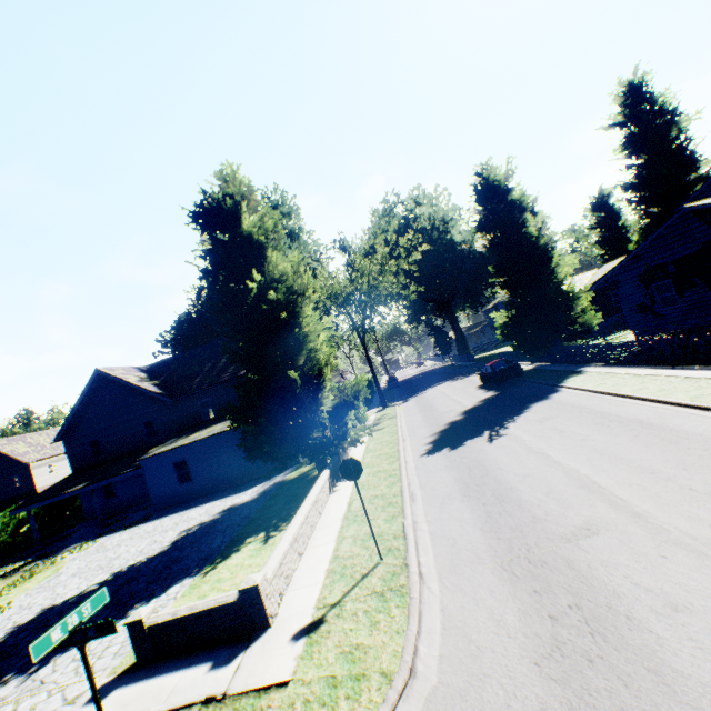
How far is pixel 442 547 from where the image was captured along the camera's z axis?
7.73 meters

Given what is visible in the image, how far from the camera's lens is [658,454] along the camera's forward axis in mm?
8461

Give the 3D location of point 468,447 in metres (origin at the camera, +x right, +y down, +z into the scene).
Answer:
(4.43, 3.60, 13.96)

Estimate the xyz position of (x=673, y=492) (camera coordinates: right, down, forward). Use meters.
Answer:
(6.14, 2.65, 6.86)

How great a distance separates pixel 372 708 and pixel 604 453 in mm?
8309

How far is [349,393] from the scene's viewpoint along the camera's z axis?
17.5 meters

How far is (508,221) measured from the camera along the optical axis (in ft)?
85.0

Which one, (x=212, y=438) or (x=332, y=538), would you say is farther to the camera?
(x=212, y=438)

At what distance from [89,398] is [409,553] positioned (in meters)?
31.4

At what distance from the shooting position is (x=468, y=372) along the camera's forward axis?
41.2m

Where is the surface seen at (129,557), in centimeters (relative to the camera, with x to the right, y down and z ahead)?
(-941, 839, 1480)

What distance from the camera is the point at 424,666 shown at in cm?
493

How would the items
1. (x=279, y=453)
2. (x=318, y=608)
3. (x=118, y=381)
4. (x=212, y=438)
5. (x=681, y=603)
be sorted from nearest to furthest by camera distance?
1. (x=681, y=603)
2. (x=318, y=608)
3. (x=279, y=453)
4. (x=212, y=438)
5. (x=118, y=381)

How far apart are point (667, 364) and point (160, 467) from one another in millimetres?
28192

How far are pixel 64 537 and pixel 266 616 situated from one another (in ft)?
85.0

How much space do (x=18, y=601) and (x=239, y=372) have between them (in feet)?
54.7

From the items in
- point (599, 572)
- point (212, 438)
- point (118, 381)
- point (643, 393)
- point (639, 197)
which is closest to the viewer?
point (599, 572)

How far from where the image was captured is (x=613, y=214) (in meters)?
49.0

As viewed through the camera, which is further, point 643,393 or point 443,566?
point 643,393

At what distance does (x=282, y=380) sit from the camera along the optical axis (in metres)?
16.0

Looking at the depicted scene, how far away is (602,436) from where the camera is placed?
10.6m

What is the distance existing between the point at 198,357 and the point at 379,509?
26418 millimetres
